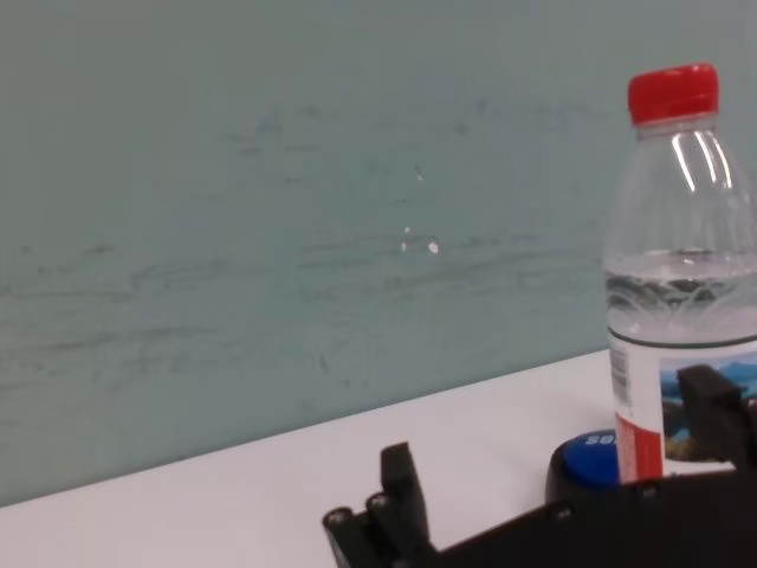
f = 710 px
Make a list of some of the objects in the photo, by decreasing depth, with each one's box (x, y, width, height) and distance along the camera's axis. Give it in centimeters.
1. blue and black round object: [546, 430, 74, 72], 37.2 cm
2. clear plastic water bottle: [604, 64, 153, 418], 26.4 cm

